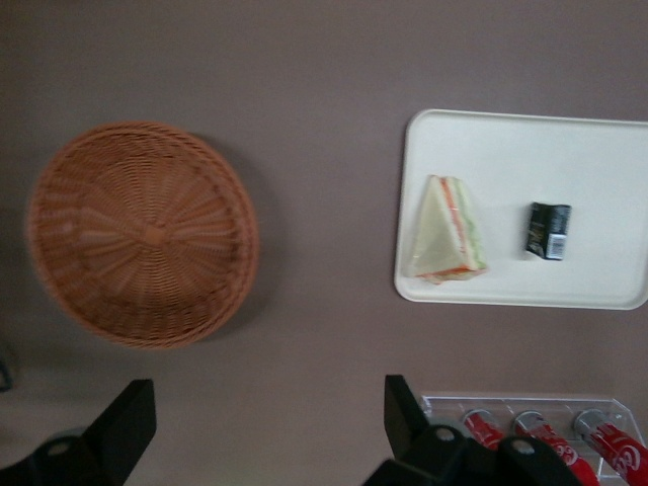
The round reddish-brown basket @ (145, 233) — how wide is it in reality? Just about 0.295 m.
